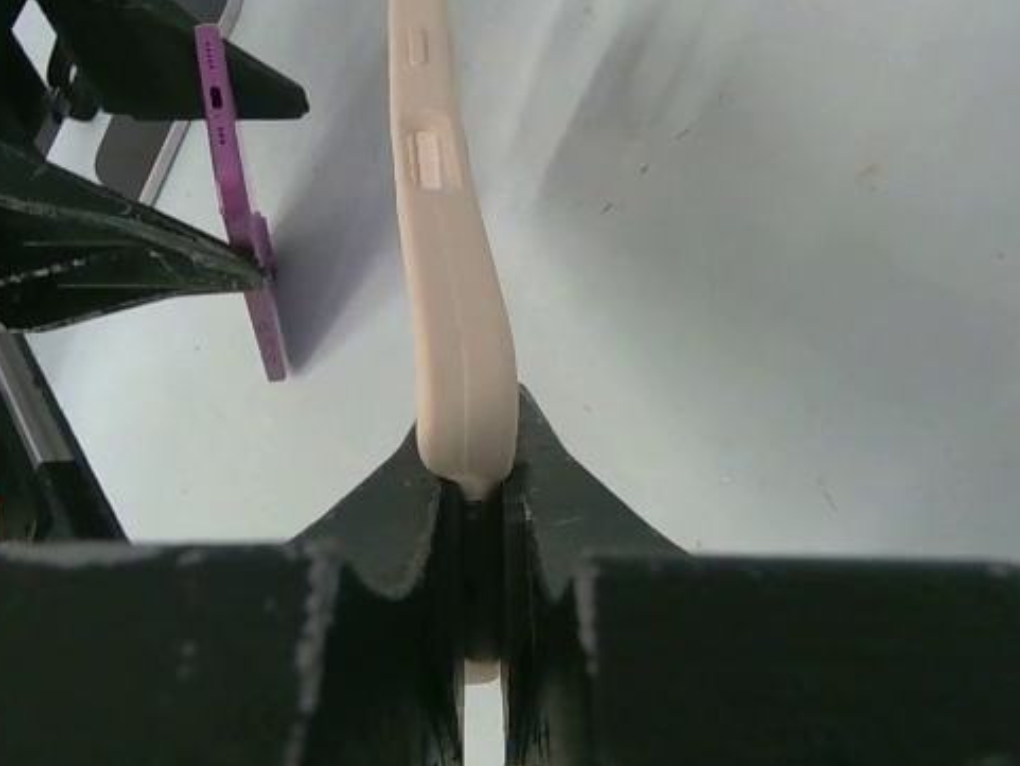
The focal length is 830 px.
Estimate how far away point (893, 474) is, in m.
0.193
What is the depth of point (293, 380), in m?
0.357
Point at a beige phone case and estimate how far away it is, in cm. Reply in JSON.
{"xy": [465, 342], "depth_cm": 10.2}
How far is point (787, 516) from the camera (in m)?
0.209
